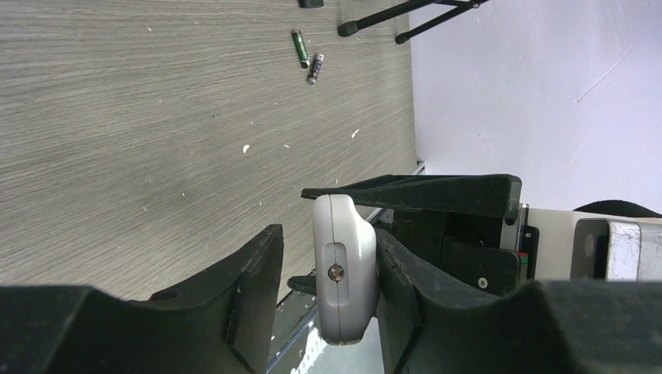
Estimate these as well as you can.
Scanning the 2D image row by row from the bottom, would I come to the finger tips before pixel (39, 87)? Yes.
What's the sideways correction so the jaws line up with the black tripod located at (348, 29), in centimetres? Right 2.9cm.
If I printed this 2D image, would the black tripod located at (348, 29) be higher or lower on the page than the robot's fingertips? Higher.
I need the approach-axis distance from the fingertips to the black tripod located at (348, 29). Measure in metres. Approximately 0.386m.
